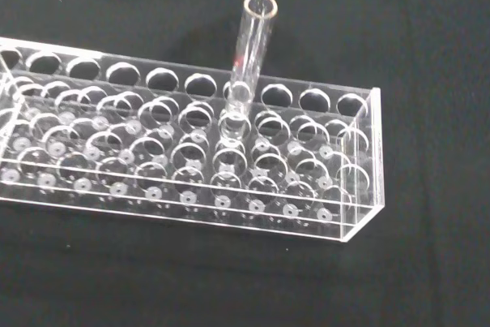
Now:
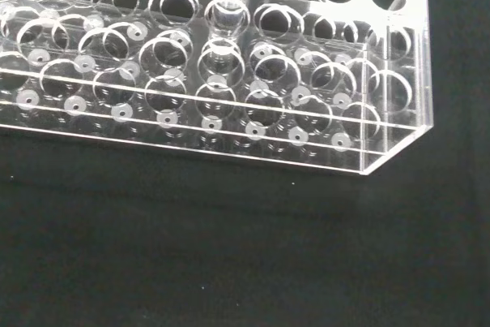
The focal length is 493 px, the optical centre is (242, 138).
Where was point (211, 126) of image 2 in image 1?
[222, 204]
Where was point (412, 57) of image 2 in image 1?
[371, 153]
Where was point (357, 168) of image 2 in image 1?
[338, 236]
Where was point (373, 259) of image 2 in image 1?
[353, 311]
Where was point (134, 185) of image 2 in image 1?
[162, 252]
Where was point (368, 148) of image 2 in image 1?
[345, 220]
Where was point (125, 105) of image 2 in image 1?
[155, 188]
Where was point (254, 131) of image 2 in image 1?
[256, 208]
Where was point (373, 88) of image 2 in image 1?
[347, 174]
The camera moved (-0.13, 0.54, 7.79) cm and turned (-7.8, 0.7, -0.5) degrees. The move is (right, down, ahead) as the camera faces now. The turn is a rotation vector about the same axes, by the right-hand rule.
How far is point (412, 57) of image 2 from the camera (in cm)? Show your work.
Match in image 1: (371, 153)
Lens distortion: small
With the camera's turn undone = (371, 153) rotated by (7.8, -0.7, 0.5) degrees = (365, 87)
Shift in x = 365 - 412 = -47 px
Pixels from centre = 365 - 242 = 123 px
Depth = (focal length × move right - pixels from centre × move ahead) / shift = (493 × (-0.13) - 123 × 7.79) / (-47) = (-64.09 - 958.17) / (-47) = -1022.26 / (-47) = 21.8 cm
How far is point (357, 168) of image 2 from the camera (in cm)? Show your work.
Match in image 1: (338, 236)
Lens distortion: small
With the camera's turn undone = (338, 236) rotated by (7.8, -0.7, 0.5) degrees = (330, 168)
Shift in x = 330 - 357 = -27 px
Pixels from centre = 330 - 242 = 88 px
Depth = (focal length × move right - pixels from centre × move ahead) / shift = (493 × (-0.13) - 88 × 7.79) / (-27) = (-64.09 - 685.52) / (-27) = -749.61 / (-27) = 27.8 cm
